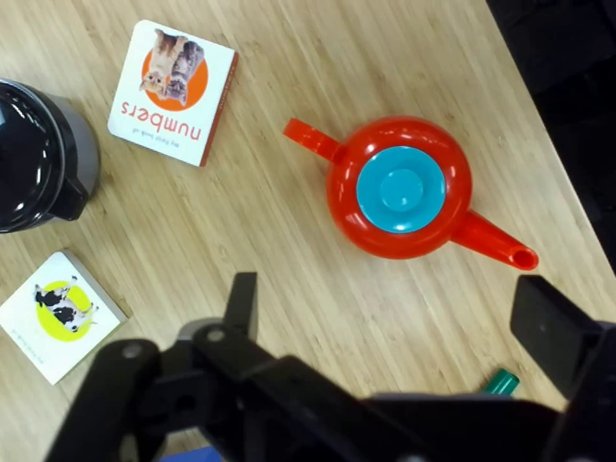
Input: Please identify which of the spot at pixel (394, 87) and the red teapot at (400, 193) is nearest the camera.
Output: That's the red teapot at (400, 193).
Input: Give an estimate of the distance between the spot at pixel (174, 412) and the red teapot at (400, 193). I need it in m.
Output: About 0.224m.
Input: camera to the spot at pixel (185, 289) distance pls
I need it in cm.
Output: 43.5cm.
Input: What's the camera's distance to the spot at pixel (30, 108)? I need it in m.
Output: About 0.368m from the camera.
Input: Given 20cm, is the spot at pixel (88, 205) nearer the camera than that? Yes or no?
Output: no
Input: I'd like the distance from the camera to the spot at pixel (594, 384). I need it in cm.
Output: Looks like 9.3cm.
